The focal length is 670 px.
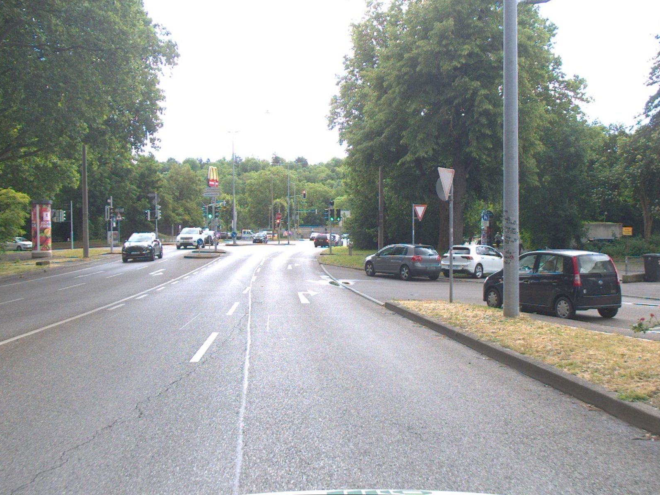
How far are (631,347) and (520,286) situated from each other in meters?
3.74

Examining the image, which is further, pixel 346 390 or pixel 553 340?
pixel 553 340

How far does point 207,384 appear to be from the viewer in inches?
299

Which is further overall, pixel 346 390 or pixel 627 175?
pixel 627 175

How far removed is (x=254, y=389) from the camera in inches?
290

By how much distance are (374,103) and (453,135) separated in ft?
19.4

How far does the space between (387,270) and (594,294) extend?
15242 mm

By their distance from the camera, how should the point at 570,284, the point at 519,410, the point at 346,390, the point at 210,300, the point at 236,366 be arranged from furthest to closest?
the point at 210,300 > the point at 570,284 > the point at 236,366 > the point at 346,390 > the point at 519,410

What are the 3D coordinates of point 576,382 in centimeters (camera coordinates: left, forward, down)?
(-266, 711, 138)

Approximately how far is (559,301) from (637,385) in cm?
815

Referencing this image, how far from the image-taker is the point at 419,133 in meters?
33.8

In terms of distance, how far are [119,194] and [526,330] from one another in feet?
245

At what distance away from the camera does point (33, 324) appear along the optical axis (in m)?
12.7

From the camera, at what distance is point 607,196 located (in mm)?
44108

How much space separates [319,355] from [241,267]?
84.8 ft

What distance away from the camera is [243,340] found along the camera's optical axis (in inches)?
433

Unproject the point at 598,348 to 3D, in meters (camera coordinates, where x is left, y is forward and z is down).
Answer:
(-3.64, 8.94, 1.30)

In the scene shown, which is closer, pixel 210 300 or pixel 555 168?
pixel 210 300

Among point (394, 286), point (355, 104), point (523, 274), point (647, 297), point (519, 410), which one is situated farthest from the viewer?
point (355, 104)

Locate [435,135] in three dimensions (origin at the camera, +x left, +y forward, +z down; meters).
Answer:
(-5.68, 35.80, -5.76)

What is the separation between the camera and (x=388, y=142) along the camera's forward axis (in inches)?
1429

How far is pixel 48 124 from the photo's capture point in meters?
35.0

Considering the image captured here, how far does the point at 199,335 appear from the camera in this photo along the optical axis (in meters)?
11.6
